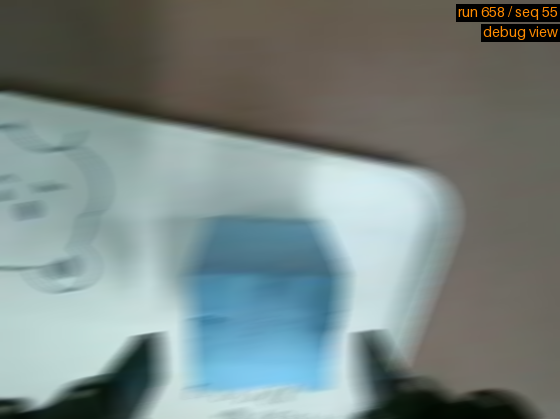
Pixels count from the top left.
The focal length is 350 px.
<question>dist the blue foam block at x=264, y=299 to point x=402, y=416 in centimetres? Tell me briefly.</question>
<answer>I get 8.1 cm.</answer>
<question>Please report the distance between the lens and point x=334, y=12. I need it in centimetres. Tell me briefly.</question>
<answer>That's 17.3 cm.</answer>
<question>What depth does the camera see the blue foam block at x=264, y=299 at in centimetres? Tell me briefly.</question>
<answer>I'd say 15.8 cm.</answer>
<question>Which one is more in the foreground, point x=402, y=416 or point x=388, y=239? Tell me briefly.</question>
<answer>Point x=402, y=416 sits closer.</answer>
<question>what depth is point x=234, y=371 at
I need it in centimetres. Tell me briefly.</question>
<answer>The depth is 16.7 cm.</answer>
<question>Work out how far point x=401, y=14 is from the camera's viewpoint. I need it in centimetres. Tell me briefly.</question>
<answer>The camera is 17.6 cm from point x=401, y=14.</answer>
